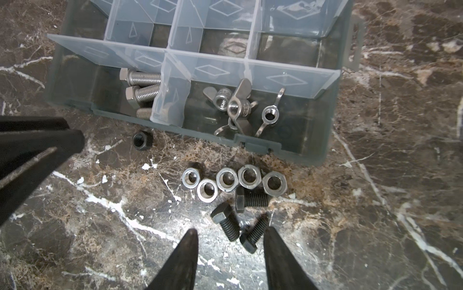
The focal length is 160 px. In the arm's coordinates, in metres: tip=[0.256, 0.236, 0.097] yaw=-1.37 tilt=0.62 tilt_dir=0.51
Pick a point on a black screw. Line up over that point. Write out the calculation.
Black screw: pixel (222, 216)
Spot straight below the gripper: (244, 207)
Offset right in the picture: about -0.022 m
Offset up in the picture: about -0.010 m
Picture right, in the arm's axes = (cos(yaw), sin(yaw)) = (cos(-1.37), sin(-1.37)) = (0.199, -0.980)
Picture up, in the arm's axes = (-sin(yaw), cos(yaw)) = (0.980, 0.199)
Move = offset right * picture right + offset up * picture up = -0.022 * (0.199, -0.980) + (-0.010) * (0.980, 0.199) = (-0.014, 0.020) m
Goal = tip + move = (0.256, 0.236) + (-0.014, 0.020) = (0.242, 0.256) m
Length of the move = sqrt((-0.014)^2 + 0.020^2) = 0.024 m
Lined up to begin with (within 0.02 m)? 0.024 >= 0.02, so no
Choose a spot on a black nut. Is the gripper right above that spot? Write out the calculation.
Black nut: pixel (142, 139)
Spot straight below the gripper: (244, 207)
Offset right in the picture: about -0.133 m
Offset up in the picture: about 0.069 m
Picture right, in the arm's axes = (cos(yaw), sin(yaw)) = (cos(-1.37), sin(-1.37)) = (0.199, -0.980)
Picture up, in the arm's axes = (-sin(yaw), cos(yaw)) = (0.980, 0.199)
Move = offset right * picture right + offset up * picture up = -0.133 * (0.199, -0.980) + 0.069 * (0.980, 0.199) = (0.041, 0.144) m
Goal = tip + move = (0.256, 0.236) + (0.041, 0.144) = (0.297, 0.380) m
Length of the move = sqrt(0.041^2 + 0.144^2) = 0.150 m
Lined up (within 0.02 m)? 0.150 >= 0.02, so no
